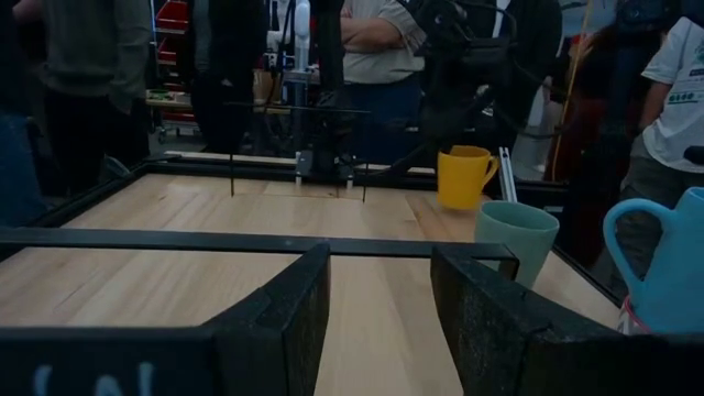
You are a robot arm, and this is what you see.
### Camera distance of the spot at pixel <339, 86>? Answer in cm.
Estimated at 69.5 centimeters.

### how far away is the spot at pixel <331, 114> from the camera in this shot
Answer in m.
0.690 meters.

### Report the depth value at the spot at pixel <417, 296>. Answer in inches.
It's roughly 16.2 inches from the lens.

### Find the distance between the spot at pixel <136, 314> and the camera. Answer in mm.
The spot at pixel <136, 314> sits about 340 millimeters away.

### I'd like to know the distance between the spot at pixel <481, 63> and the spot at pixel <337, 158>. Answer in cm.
Around 33.7 centimeters, point to point.

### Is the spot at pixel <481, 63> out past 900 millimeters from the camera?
No

